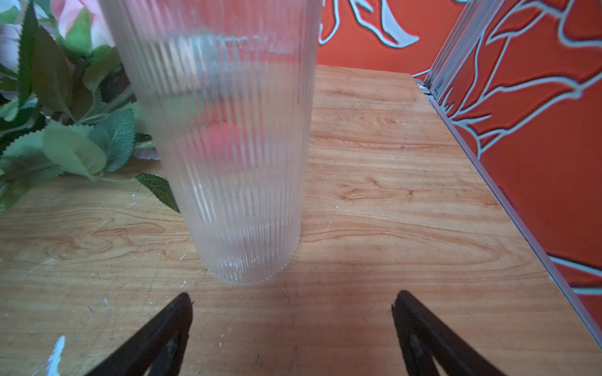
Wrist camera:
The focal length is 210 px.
1. Please estimate how far the pink bloom at pixel (66, 14) lies ahead of the gripper tips along its pointing axis.
151mm
2. Gripper needs to face the pink bloom at pixel (66, 14). What's the shift across and up/down?
184mm left / 124mm up
